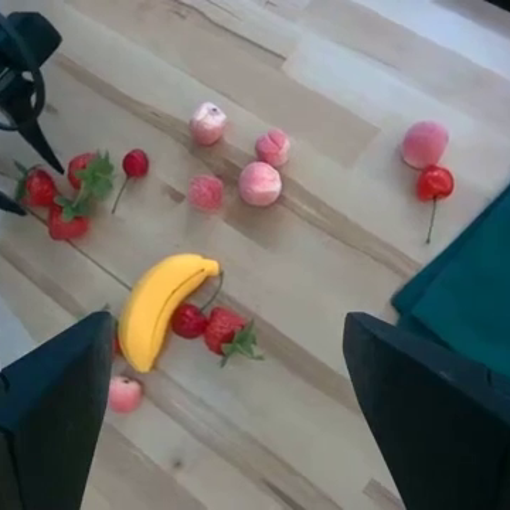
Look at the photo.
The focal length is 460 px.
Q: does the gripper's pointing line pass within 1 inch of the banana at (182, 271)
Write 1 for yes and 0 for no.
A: 0
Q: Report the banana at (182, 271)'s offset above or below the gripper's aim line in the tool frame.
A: 2.9 inches down
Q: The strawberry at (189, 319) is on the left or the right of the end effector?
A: left
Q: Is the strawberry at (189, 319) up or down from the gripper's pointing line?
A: down
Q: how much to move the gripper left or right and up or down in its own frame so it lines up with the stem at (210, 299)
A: 0.1 inches left and 4.0 inches down
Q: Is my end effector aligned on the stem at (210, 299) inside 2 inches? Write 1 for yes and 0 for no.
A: 0
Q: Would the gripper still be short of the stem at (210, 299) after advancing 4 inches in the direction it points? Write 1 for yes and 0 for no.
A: 1
